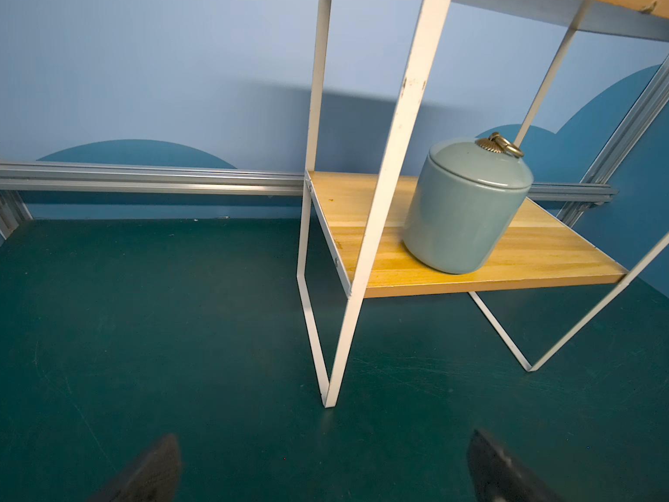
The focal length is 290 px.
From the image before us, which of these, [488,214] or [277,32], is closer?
[488,214]

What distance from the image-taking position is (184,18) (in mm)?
387

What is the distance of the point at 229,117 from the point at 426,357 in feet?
1.451

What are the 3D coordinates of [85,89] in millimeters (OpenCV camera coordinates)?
(-342, -207, 399)

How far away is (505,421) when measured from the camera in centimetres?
32.3

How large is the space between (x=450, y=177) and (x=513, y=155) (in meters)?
0.045

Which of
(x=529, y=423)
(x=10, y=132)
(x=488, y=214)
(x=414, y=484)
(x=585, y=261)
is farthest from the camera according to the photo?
(x=10, y=132)

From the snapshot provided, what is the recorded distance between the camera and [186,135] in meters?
0.464

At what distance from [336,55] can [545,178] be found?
0.560 meters

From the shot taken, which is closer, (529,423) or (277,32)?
(529,423)

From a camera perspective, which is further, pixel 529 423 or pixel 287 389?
pixel 529 423

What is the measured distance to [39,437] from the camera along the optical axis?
236 mm

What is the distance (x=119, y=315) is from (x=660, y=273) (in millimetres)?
936

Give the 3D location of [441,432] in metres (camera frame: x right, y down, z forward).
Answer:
(0.111, 0.179, 0.302)

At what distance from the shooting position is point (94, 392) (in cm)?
27.0

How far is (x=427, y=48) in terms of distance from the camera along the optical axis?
5.15 inches

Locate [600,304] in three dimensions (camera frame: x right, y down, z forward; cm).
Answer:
(27.5, 5.3, 31.1)

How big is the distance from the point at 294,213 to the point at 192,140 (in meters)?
0.206

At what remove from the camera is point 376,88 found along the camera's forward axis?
510 mm

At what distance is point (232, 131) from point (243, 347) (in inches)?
12.92

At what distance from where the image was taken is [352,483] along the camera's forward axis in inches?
9.99

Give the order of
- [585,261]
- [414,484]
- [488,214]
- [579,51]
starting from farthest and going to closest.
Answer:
[579,51] > [585,261] > [414,484] > [488,214]

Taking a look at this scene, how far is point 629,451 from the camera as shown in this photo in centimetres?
32.2
